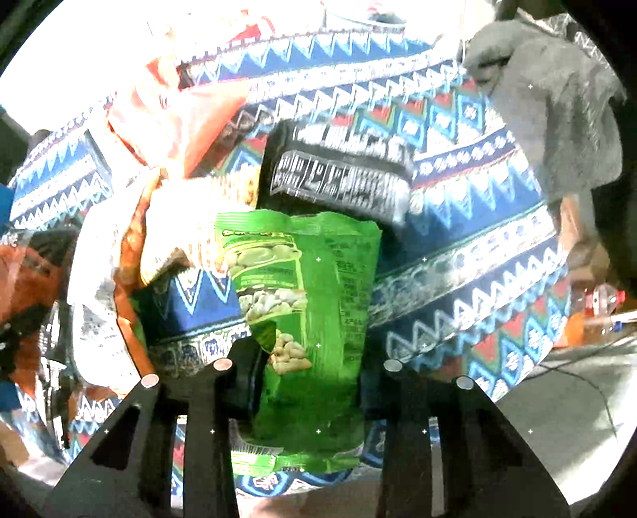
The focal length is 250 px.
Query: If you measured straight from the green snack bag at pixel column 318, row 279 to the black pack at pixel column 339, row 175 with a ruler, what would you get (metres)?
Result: 0.093
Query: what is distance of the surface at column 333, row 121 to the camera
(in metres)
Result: 0.196
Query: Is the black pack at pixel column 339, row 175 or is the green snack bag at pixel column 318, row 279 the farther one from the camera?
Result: black pack
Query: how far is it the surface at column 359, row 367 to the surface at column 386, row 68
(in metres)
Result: 0.295
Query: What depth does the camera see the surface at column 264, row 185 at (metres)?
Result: 0.157
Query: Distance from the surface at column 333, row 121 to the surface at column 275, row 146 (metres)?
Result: 0.074
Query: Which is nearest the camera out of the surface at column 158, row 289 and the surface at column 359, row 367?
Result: surface at column 359, row 367
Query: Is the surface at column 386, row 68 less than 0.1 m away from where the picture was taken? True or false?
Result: false
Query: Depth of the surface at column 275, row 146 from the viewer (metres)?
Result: 0.160
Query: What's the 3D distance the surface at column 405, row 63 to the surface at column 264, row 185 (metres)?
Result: 0.235
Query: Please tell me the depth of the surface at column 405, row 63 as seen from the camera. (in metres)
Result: 0.204
